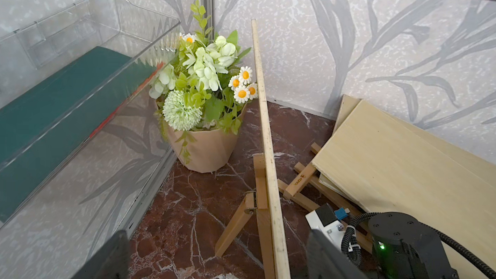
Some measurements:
The lateral correction needed for the wooden strip @ (x=245, y=209) is to the right.
For the fingertips to be even with the wooden strip @ (x=245, y=209), the arm must advance 7in.
Measured along the approach axis, the fingertips are short of the flower pot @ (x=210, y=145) by 13in.
